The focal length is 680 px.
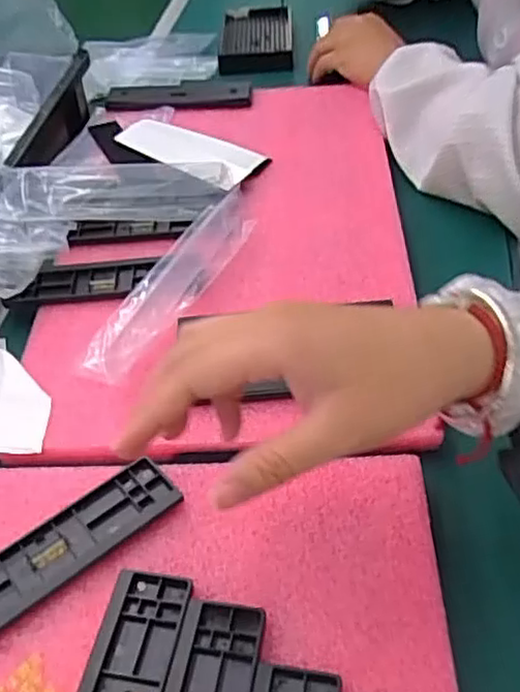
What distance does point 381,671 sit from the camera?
321 millimetres

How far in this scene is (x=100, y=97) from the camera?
84.0cm

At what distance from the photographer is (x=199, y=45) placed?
87.5 centimetres

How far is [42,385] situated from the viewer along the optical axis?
48.0 centimetres

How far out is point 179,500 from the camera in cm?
39.9

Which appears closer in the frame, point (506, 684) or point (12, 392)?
point (506, 684)

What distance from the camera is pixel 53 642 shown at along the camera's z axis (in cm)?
34.5

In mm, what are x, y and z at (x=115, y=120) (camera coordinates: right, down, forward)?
(-154, -238, 742)

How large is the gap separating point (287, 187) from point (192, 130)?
137 mm

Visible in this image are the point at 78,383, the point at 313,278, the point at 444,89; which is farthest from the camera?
the point at 444,89

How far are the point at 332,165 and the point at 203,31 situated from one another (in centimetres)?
37.0

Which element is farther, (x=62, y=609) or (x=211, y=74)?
(x=211, y=74)

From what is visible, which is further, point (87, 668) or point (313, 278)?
point (313, 278)

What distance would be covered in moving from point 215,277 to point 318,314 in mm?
251

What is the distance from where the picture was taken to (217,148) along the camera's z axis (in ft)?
2.197

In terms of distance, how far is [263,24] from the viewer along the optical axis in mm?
897

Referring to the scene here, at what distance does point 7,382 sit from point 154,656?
241 millimetres

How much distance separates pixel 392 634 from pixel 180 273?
1.031 feet

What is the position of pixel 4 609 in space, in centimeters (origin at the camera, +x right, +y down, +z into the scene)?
(-13.9, 14.4, 35.6)

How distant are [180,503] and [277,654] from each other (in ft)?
0.358

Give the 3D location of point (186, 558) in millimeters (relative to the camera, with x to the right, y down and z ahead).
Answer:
(-42, 121, 376)

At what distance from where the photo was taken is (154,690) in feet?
1.056

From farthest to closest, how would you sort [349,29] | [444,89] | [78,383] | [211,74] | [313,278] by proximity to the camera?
[211,74]
[349,29]
[444,89]
[313,278]
[78,383]
